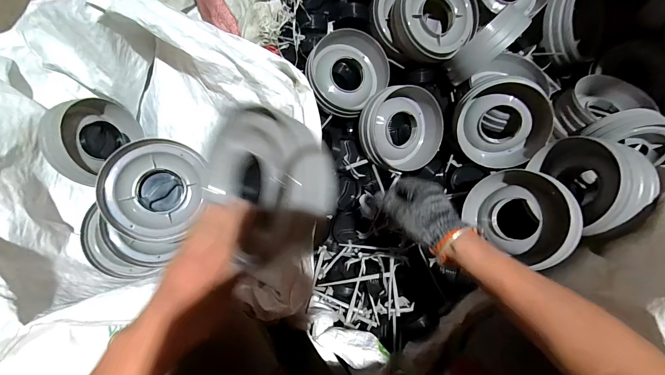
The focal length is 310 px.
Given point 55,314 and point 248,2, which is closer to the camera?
point 55,314

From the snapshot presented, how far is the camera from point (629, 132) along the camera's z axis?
1.799ft

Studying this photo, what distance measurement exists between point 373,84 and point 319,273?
1.302 feet

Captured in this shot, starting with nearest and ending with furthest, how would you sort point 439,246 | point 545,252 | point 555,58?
point 439,246
point 545,252
point 555,58

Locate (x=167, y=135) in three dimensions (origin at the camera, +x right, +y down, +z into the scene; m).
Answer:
(-0.309, -0.098, 0.589)

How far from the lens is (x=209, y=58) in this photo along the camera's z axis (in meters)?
0.46

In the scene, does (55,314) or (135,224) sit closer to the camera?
(55,314)

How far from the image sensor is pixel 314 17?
60.6cm

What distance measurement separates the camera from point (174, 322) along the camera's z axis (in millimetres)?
266

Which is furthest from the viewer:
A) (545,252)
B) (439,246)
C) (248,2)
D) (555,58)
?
(555,58)

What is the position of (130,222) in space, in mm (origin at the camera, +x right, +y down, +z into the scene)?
(-301, 52, 468)

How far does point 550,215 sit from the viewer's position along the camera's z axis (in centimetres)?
47.0

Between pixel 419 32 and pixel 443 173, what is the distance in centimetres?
27.2

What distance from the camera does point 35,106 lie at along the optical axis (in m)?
0.54

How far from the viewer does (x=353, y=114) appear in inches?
24.31

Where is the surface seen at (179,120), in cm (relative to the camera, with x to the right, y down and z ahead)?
(-28.4, -12.5, 58.3)

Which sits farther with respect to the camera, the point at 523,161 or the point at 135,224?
the point at 523,161

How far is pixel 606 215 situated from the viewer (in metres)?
0.45

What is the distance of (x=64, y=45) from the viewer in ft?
1.87

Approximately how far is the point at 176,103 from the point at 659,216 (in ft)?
2.56

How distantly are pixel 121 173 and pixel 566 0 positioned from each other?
88.8cm

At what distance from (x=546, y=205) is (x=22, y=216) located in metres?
0.79

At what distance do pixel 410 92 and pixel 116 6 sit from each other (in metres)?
0.51
